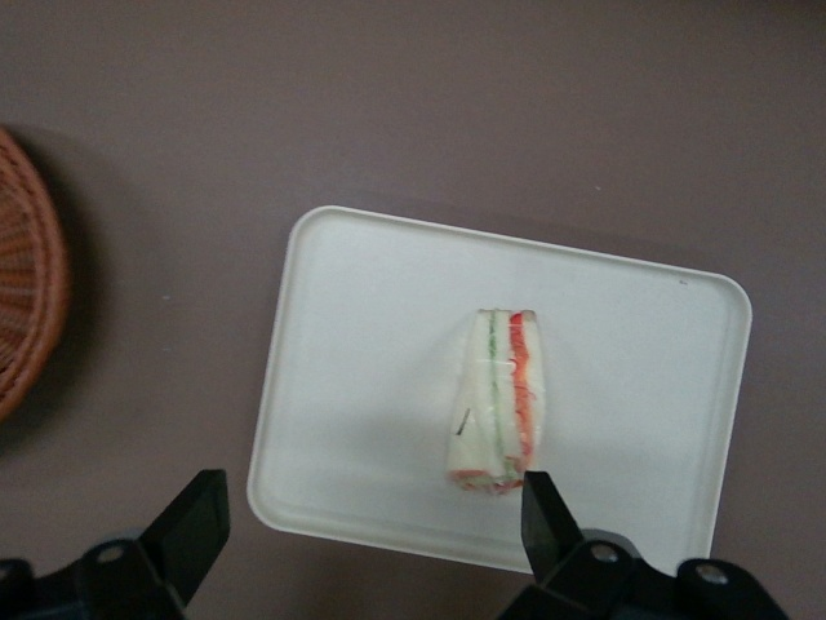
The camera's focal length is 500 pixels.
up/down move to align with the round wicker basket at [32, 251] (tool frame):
6.5 centimeters up.
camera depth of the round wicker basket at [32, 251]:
39.6 centimeters.
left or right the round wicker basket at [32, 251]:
Left.
